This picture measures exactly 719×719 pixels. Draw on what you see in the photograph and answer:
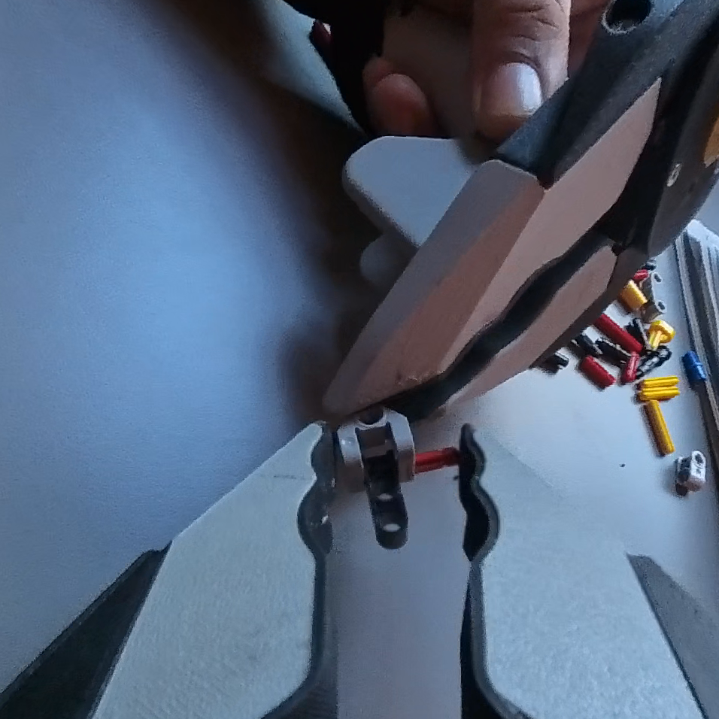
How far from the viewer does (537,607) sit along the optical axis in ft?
0.25

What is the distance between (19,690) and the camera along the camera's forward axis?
6.8 centimetres

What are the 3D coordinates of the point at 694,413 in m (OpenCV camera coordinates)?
(0.149, 0.026, 0.259)

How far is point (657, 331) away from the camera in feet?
0.87

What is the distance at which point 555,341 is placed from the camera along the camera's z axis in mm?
184

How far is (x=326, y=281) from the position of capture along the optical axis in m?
0.21

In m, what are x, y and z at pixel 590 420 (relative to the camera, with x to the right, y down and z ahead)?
(0.090, 0.026, 0.227)

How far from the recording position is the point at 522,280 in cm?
14.5

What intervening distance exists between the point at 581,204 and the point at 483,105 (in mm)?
37

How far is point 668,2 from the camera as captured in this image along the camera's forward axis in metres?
0.14

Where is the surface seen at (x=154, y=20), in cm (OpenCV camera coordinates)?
(-6.5, -10.6, 23.5)

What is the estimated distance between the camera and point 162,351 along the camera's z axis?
16.9 centimetres

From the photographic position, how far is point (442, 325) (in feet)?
0.44

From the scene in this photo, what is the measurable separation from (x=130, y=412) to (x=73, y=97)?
3.98 inches
